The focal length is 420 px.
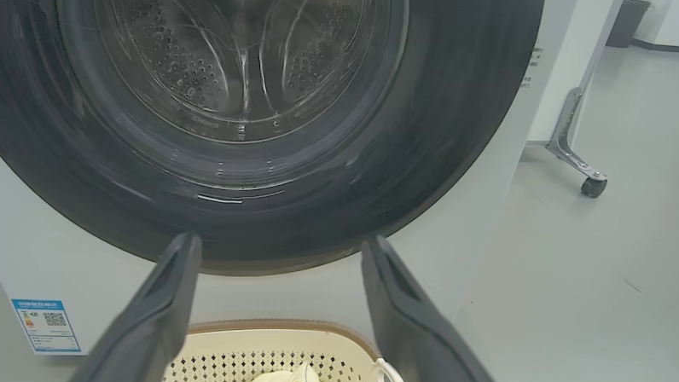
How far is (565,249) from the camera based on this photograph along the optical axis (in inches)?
37.14

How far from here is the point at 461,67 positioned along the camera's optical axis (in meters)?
0.36

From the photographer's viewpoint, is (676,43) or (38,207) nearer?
(38,207)

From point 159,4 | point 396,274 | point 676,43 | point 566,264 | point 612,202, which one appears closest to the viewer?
point 396,274

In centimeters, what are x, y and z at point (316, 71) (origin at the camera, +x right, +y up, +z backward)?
(-2.3, 12.2, -42.6)

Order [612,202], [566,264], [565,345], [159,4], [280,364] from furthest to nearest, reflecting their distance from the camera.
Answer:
1. [612,202]
2. [566,264]
3. [565,345]
4. [280,364]
5. [159,4]

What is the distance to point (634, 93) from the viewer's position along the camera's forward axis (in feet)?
6.62

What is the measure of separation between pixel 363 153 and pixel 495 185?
0.16 m

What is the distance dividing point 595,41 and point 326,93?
98.9 centimetres

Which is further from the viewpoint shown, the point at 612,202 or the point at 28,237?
the point at 612,202

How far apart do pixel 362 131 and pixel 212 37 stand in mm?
173

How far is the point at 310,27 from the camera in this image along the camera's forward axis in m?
0.40

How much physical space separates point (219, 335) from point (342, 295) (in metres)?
0.16

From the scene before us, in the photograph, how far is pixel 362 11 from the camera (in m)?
0.38

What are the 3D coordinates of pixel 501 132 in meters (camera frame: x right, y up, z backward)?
(0.156, 0.057, -0.433)

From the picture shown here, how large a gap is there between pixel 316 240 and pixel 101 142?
228 mm

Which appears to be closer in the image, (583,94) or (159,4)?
(159,4)

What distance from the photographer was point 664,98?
197.7 cm

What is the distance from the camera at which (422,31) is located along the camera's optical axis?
0.36 metres

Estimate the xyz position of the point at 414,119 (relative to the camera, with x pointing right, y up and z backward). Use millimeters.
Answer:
(65, 63, -384)

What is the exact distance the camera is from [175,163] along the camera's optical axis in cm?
41.1

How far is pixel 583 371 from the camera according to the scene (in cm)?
67.3

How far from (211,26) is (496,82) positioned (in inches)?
10.16
